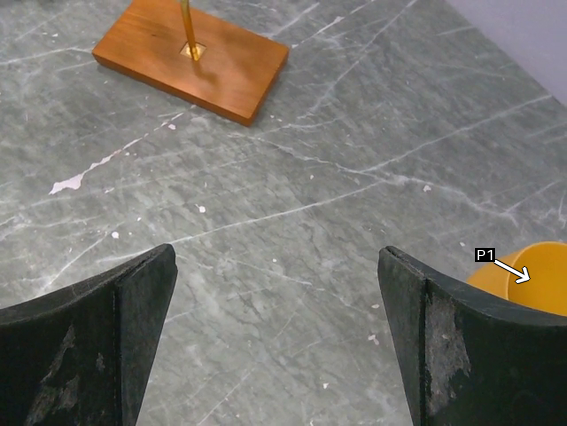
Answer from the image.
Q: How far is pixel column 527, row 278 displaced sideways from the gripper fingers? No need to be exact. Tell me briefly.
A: 191 millimeters right or so.
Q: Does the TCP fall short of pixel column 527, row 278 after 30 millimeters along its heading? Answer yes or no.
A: yes
